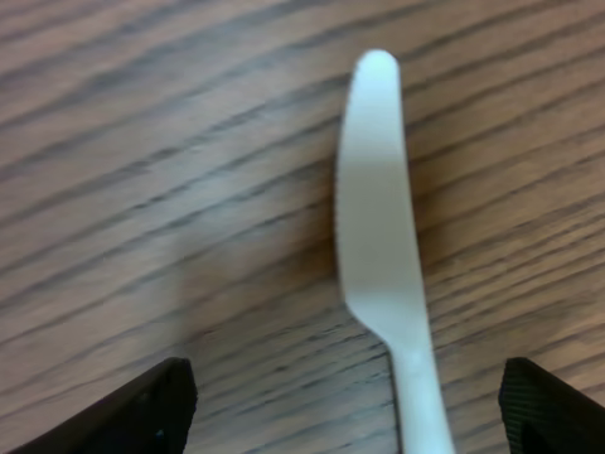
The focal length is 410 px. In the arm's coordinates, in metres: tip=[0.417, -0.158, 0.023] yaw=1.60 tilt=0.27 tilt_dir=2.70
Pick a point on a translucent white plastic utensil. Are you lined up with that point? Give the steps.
Translucent white plastic utensil: at (377, 246)
Going straight down, the gripper lands at: (329, 324)
Offset right in the picture ≈ 0.014 m
Offset up in the picture ≈ 0.024 m
Picture right, in the arm's axes = (cos(yaw), sin(yaw)) = (cos(1.60), sin(1.60)) = (-0.029, 1.000)
Picture up, in the arm's axes = (-sin(yaw), cos(yaw)) = (-1.000, -0.029)
Move = offset right × picture right + offset up × picture up = 0.014 × (-0.029, 1.000) + 0.024 × (-1.000, -0.029) = (-0.024, 0.013) m
Target = tip + move = (0.417, -0.158) + (-0.024, 0.013) = (0.393, -0.145) m
Length of the move = √((-0.024)² + 0.013²) = 0.027 m
Lined up (within 0.02 m)? 0.027 ≥ 0.02, so no
